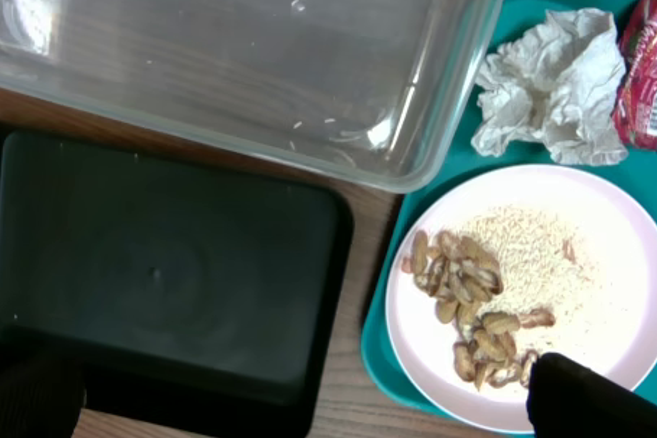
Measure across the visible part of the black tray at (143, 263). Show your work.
True span ≈ 18.4 cm
Edge pixels: (103, 410), (155, 158)
Span in pixels = √((155 − 103)² + (410 − 158)²) = 257 px
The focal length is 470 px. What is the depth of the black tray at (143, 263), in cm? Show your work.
Depth = focal length × true span ÷ span in pixels = 470 × 18.4 ÷ 257 = 33.6 cm
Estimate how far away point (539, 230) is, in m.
0.312
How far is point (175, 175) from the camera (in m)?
0.333
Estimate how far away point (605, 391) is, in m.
0.075
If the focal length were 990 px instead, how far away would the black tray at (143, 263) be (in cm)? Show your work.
Depth = focal length × true span ÷ span in pixels = 990 × 18.4 ÷ 257 = 70.9 cm
